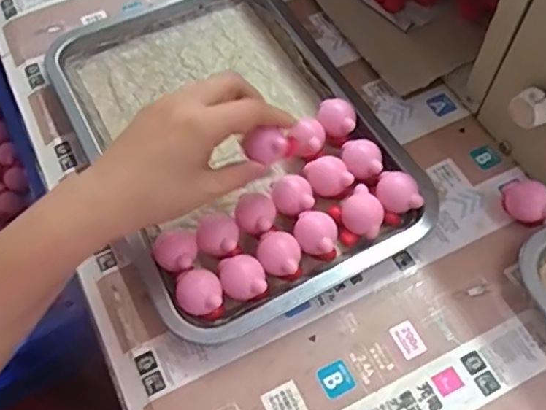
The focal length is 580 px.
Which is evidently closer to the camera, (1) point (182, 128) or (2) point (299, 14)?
(1) point (182, 128)

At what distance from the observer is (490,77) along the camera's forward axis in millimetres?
438

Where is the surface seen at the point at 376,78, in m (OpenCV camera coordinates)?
(0.088, -0.109, 0.496)

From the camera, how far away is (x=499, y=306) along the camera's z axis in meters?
0.40

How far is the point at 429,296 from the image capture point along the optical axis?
0.40 m

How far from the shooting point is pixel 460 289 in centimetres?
40.4

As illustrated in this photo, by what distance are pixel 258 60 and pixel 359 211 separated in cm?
18.1

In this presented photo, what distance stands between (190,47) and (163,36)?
0.03 m

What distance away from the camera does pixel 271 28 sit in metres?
0.52

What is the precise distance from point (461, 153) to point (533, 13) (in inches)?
4.71

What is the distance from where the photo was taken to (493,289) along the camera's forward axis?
1.323 ft

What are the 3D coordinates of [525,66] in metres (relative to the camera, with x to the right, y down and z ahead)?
(0.175, -0.096, 0.402)

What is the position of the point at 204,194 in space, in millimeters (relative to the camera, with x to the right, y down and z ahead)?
(-42, -6, 349)

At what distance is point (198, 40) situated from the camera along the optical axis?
0.52 m

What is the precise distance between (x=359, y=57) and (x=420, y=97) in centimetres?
6.4

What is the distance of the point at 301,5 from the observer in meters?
0.54

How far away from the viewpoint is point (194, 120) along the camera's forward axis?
32.9cm

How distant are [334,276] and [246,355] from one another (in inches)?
3.11

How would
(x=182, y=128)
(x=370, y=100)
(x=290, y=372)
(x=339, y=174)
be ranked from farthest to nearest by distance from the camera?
1. (x=370, y=100)
2. (x=339, y=174)
3. (x=290, y=372)
4. (x=182, y=128)

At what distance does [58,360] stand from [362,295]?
33.7 centimetres

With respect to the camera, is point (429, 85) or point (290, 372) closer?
point (290, 372)

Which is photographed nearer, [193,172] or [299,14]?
[193,172]

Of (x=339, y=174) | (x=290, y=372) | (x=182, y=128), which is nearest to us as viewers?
(x=182, y=128)
